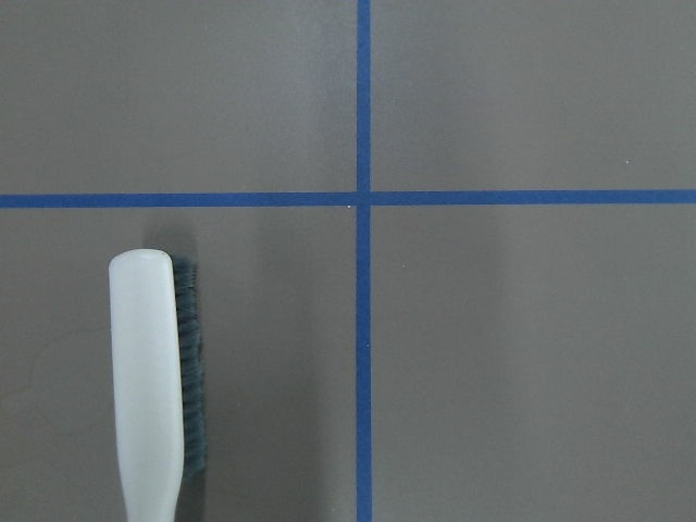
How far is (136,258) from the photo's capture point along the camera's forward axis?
0.963ft

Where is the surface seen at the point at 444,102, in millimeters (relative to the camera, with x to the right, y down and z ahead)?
(68, -112, 359)

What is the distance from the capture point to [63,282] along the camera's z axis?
0.350m

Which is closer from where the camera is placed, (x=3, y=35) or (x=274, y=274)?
(x=274, y=274)

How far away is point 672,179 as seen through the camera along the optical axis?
347mm

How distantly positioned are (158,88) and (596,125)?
0.315 meters

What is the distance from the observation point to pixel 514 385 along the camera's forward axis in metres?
0.333

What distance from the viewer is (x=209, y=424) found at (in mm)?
336

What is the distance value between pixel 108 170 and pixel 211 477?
225 millimetres

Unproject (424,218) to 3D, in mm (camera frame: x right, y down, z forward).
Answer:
(52, -29, 349)

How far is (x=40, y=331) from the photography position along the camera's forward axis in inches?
13.64

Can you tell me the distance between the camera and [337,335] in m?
0.341

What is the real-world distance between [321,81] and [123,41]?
151mm

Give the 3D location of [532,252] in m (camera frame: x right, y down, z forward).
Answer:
(0.125, -0.004, 0.344)

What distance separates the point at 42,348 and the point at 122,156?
5.69 inches

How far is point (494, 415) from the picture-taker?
0.331 m

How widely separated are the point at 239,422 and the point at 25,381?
15.0cm

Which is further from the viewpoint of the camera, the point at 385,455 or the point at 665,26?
the point at 665,26

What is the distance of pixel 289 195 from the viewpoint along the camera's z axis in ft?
1.161

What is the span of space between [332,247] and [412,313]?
0.071 meters
